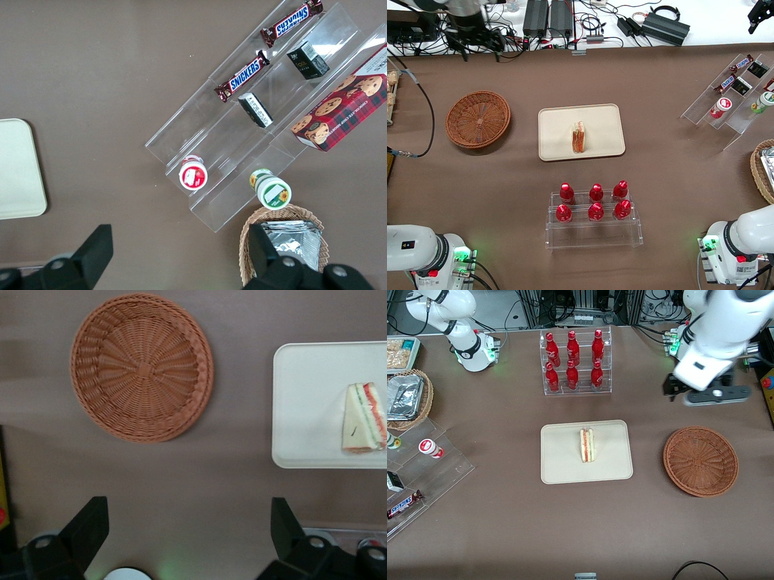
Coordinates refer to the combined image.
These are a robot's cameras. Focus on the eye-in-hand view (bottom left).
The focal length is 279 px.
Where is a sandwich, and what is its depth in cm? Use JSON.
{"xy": [367, 419], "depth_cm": 51.4}
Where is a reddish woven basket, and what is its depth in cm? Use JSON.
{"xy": [143, 367], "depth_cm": 58.2}
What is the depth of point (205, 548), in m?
0.67
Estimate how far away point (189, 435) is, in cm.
61.9
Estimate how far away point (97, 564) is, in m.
0.70
